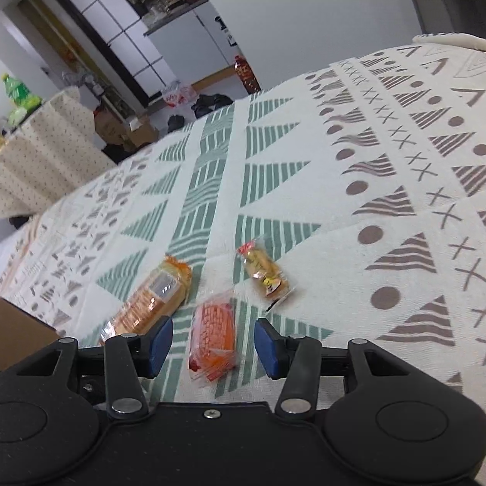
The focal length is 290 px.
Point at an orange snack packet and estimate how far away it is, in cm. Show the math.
Position in the image: (213, 336)
Edges: (190, 337), (235, 337)
Size in the image = 235 - 190 = 45 px
Actual size ~ 2.9 cm
Distance from the camera = focal length * actual size / size in the image = 290 * 2.9 / 45 = 18.7 cm
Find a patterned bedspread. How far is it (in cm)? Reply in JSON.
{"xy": [372, 167], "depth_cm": 20.0}
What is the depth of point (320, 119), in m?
0.28
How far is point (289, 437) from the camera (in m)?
0.05
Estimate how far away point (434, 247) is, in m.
0.14
